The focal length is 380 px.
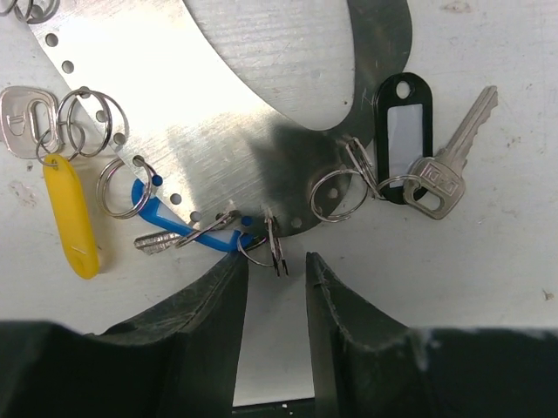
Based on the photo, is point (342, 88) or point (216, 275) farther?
point (342, 88)

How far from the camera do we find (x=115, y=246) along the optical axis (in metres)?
0.151

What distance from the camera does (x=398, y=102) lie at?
13.7cm

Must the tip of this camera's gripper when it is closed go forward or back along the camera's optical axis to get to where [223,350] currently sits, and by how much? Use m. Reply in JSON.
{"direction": "back", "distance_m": 0.055}

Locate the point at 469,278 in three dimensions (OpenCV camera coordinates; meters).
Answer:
(0.081, 0.029, 0.157)

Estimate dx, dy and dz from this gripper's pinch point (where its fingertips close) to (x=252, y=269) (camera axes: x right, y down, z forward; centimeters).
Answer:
(-0.9, 0.6, 0.5)

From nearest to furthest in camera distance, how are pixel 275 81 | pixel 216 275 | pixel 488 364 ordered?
1. pixel 488 364
2. pixel 216 275
3. pixel 275 81

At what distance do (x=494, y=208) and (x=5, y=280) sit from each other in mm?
201

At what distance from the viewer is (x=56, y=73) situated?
0.135 meters

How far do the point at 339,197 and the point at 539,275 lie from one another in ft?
0.310

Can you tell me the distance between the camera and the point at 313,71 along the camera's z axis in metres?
0.136

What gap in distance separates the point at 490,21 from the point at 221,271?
0.419 feet

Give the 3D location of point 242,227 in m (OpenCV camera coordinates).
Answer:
(-0.014, 0.007, 0.148)

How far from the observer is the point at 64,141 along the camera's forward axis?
0.141m

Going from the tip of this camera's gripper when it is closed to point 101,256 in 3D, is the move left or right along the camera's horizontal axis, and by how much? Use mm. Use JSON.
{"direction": "left", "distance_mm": 70}

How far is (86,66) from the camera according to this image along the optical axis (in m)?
0.134

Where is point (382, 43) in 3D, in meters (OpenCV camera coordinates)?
(0.037, -0.059, 0.134)

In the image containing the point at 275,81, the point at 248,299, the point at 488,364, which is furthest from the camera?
the point at 248,299

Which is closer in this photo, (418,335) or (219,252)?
(418,335)

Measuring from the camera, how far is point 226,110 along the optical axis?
13.8cm

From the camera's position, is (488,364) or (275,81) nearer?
(488,364)

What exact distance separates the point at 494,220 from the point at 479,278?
0.026 m

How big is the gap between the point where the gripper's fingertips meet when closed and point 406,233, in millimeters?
54

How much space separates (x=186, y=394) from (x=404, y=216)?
112 millimetres

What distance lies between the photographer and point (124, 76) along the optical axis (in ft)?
0.442

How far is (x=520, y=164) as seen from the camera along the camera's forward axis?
145mm

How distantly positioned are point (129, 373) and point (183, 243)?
0.339ft
